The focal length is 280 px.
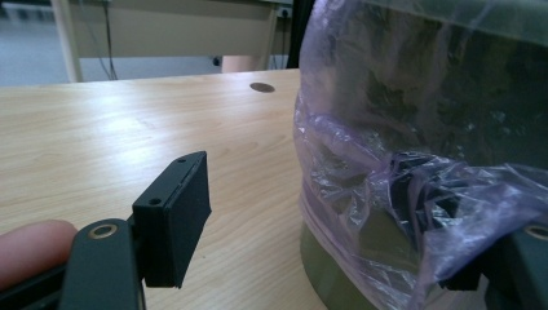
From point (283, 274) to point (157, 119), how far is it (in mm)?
265

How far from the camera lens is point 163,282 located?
7.2 cm

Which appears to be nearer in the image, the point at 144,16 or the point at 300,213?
the point at 300,213

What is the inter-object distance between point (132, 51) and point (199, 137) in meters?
1.324

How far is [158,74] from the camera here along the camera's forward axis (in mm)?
2074

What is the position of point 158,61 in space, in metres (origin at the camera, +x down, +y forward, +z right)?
(-0.775, 2.304, -0.955)

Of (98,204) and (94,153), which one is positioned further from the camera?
(94,153)

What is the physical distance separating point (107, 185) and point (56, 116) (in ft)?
0.499

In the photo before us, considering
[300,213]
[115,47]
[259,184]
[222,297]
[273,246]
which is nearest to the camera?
[222,297]

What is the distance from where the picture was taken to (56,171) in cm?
26.4

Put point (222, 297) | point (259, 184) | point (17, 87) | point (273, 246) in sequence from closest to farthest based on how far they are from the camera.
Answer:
point (222, 297) < point (273, 246) < point (259, 184) < point (17, 87)

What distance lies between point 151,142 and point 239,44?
1.583 metres

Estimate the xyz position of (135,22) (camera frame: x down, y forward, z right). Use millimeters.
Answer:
(-645, 1353, -676)

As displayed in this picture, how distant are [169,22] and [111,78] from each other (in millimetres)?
413

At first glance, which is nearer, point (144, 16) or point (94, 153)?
point (94, 153)

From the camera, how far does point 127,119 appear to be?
35.9cm

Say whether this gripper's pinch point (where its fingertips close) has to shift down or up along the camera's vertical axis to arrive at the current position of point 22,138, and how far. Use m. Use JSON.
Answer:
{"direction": "up", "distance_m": 0.025}

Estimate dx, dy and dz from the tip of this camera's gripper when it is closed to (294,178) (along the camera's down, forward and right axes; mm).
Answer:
(19, 206, 13)

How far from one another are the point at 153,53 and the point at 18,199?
4.712ft

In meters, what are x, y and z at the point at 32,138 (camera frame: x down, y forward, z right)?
(-0.017, 0.296, -0.256)

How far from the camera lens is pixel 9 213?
0.218 m

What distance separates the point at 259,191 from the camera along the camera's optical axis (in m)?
0.291

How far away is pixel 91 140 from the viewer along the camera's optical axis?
0.312m

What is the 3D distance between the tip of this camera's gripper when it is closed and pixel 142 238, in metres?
0.063

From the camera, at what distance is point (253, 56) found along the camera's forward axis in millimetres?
1968

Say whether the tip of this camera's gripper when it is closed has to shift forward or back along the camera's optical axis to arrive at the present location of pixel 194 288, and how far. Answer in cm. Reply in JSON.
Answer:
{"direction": "forward", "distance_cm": 8.4}

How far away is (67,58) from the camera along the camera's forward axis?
1350mm
